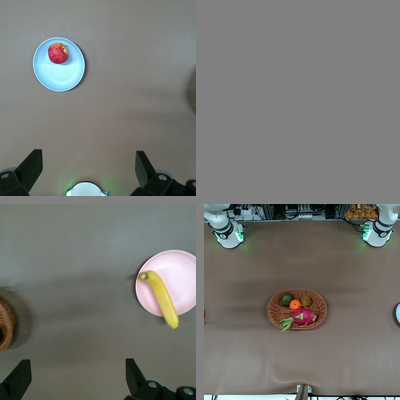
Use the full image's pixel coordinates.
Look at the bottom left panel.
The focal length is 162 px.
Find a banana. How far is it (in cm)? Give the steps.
Pixel: (161, 298)
Endpoints: (146, 271), (178, 324)
Span in the image = √((178 − 146)² + (324 − 271)²) = 62 px
Real span ≈ 18.1 cm
Distance = focal length × real span / span in the image = 162 × 18.1 / 62 = 47.3 cm
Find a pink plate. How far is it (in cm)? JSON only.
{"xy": [186, 275], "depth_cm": 47.7}
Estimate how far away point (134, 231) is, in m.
0.468
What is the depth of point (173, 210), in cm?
44.1
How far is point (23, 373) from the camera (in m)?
0.132
